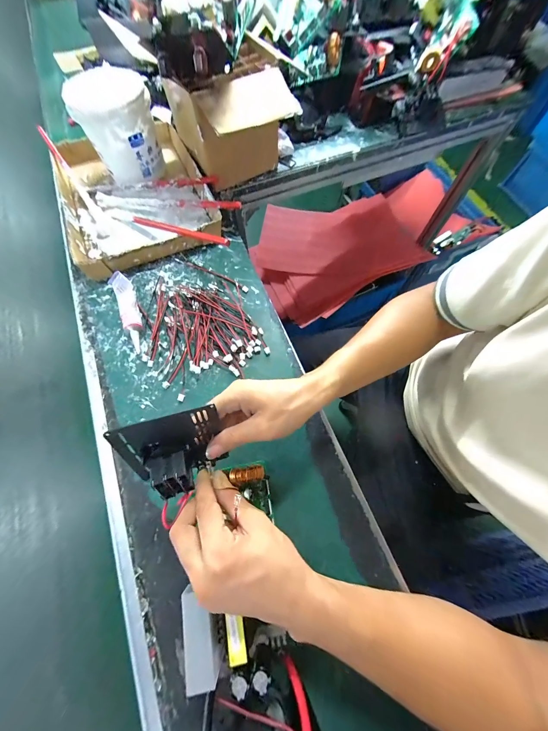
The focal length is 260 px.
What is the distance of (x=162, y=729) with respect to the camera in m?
0.247

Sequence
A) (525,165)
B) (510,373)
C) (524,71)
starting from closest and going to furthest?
(510,373), (524,71), (525,165)

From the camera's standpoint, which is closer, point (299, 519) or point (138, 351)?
point (299, 519)

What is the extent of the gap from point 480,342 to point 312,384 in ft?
0.780

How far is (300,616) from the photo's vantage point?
19.8 centimetres

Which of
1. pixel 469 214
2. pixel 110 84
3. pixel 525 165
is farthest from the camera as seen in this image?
pixel 469 214

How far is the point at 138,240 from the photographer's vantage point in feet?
1.496

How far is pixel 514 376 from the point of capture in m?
0.237

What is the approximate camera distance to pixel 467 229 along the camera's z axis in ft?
3.529

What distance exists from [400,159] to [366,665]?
32.81 inches

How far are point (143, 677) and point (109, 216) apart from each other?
641 mm

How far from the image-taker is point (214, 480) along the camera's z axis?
251 millimetres

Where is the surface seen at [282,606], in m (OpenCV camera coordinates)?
(0.006, 0.183, 0.198)

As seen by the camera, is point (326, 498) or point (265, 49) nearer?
point (326, 498)

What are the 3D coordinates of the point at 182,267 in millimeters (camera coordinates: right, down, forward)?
(-153, -164, 437)

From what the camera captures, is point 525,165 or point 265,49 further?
point 525,165

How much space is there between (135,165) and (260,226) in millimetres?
591

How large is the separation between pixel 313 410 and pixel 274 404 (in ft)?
0.145

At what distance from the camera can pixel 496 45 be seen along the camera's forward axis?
45.4 centimetres

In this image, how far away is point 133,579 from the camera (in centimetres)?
29.0

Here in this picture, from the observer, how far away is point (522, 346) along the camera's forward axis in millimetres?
230

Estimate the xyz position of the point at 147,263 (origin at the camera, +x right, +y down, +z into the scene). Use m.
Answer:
(-0.213, -0.173, 0.440)

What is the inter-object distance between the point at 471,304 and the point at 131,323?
0.429m
